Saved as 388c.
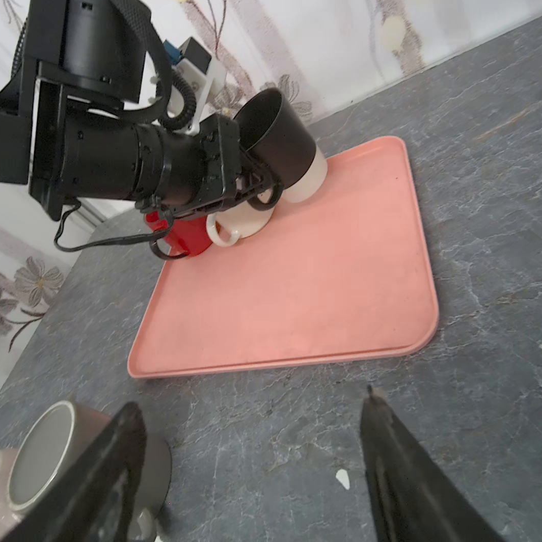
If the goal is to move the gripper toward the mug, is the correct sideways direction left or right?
right
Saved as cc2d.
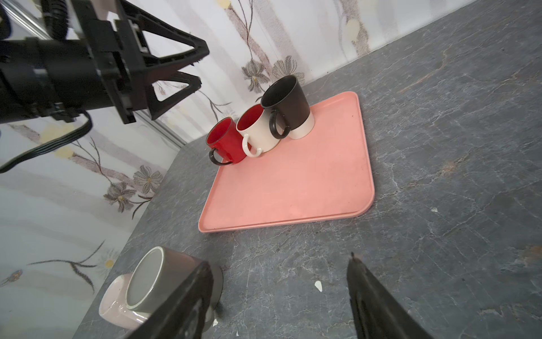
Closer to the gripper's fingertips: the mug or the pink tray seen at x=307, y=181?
pink tray
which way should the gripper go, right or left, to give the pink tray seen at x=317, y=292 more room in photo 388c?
left
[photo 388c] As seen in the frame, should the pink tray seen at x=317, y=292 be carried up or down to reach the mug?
up
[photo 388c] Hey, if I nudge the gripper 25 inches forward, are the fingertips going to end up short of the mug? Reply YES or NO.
NO.
